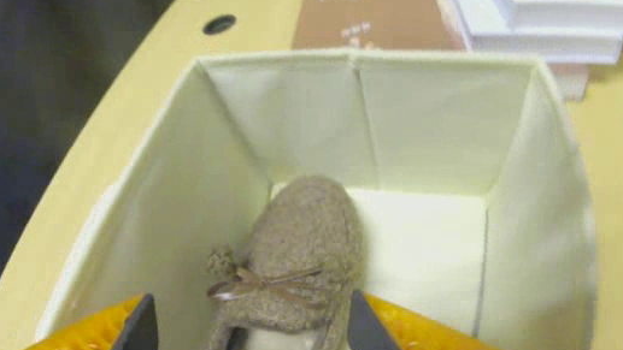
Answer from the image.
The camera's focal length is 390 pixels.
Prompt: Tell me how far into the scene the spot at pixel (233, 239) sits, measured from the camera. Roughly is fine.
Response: 29 cm

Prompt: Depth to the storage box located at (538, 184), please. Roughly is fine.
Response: 19 cm

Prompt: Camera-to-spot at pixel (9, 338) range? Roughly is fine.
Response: 31 cm

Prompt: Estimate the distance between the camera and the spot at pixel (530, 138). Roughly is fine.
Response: 20 cm

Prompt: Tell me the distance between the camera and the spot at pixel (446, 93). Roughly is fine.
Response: 21 cm

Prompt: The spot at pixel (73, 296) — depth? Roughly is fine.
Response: 15 cm

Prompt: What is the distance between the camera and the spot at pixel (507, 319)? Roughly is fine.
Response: 20 cm

